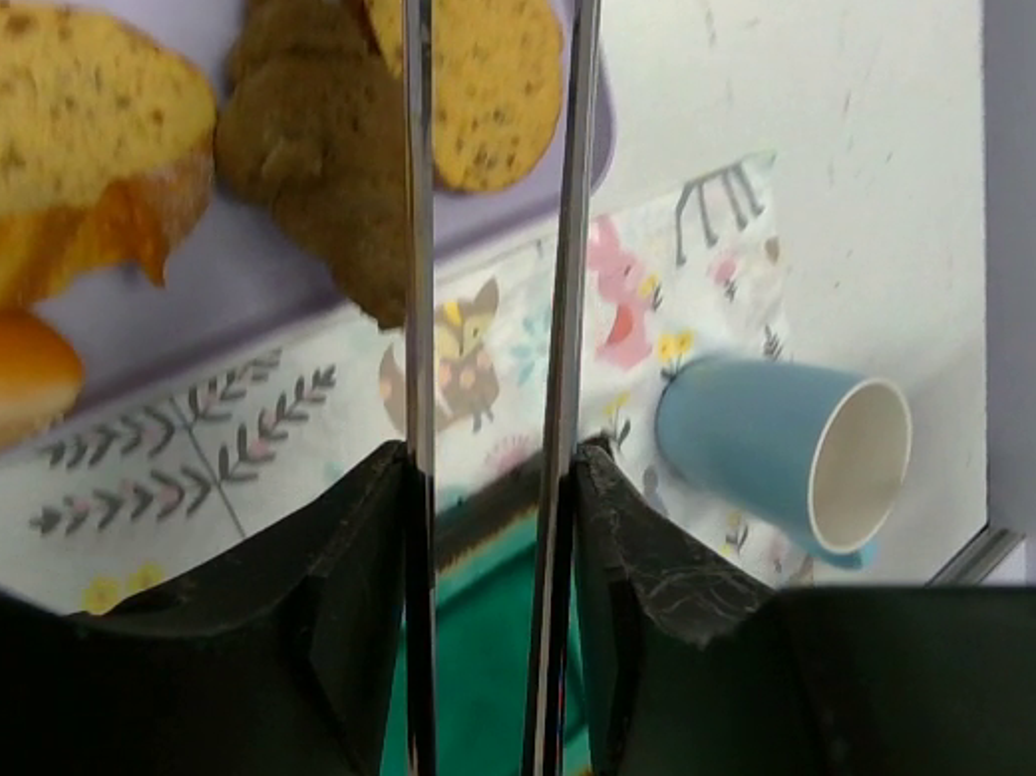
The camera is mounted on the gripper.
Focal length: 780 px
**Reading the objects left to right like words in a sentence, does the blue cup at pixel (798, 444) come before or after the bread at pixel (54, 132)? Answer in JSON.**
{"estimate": "after"}

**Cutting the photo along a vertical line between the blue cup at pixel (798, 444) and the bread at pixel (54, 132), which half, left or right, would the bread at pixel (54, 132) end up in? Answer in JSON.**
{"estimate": "left"}

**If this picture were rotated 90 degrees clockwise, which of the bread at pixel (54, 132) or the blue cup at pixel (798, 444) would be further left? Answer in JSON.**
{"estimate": "the blue cup"}

